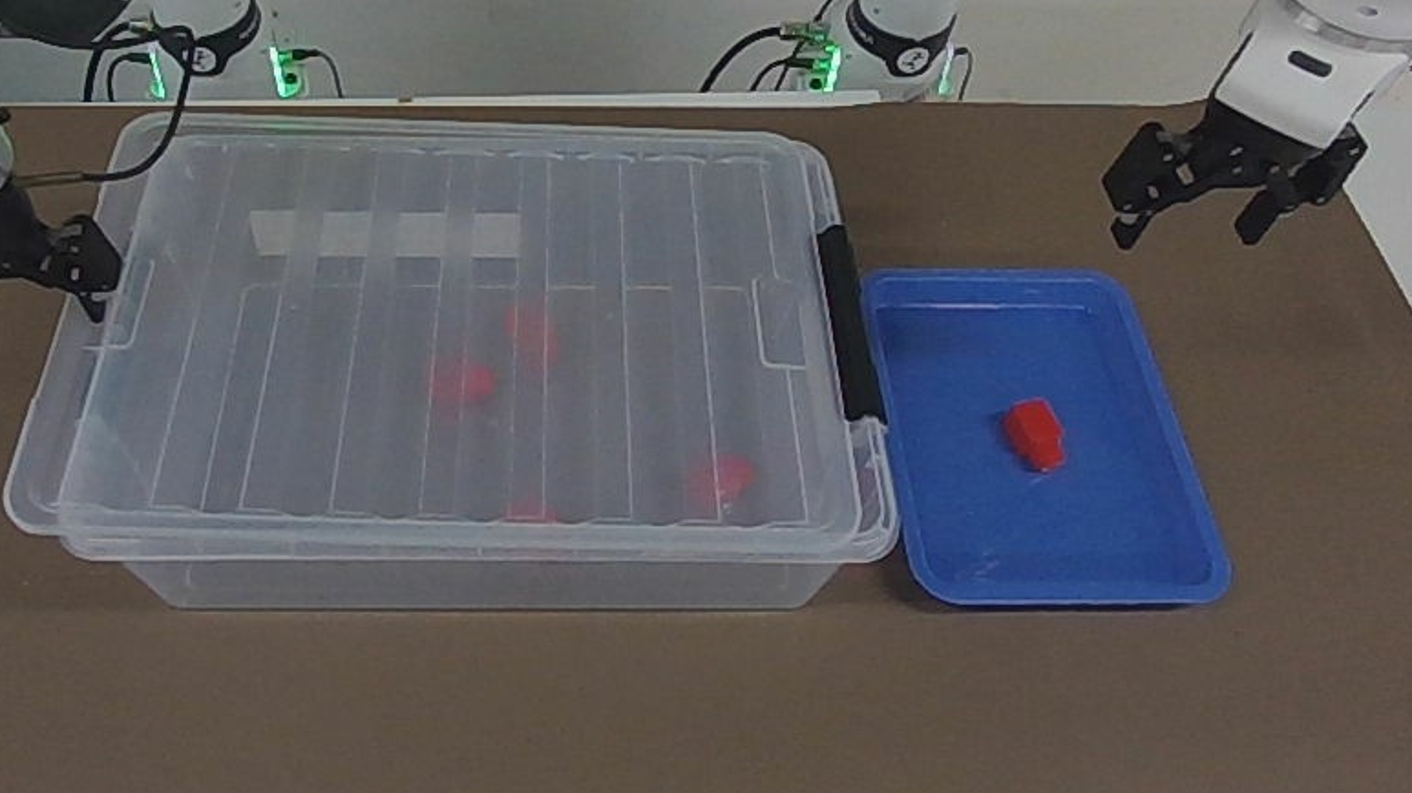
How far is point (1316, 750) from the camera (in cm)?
85.8
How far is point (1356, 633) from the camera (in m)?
0.915
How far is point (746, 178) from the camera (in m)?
0.957
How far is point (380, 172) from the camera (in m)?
0.948
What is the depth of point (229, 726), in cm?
85.4
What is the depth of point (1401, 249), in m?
1.155
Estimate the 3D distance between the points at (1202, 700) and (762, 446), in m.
0.420
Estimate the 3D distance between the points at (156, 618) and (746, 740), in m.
0.475
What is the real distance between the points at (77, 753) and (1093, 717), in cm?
77.2
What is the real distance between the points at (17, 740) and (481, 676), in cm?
35.0
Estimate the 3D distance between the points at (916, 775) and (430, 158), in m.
0.623
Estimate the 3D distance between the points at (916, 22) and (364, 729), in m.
0.951
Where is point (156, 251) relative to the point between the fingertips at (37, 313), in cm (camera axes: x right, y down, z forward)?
7.6, -5.0, 4.0
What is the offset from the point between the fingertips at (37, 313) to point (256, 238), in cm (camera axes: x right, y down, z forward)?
15.4, -6.1, 5.0
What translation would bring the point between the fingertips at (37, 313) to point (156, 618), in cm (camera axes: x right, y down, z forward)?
7.6, 24.4, 4.2
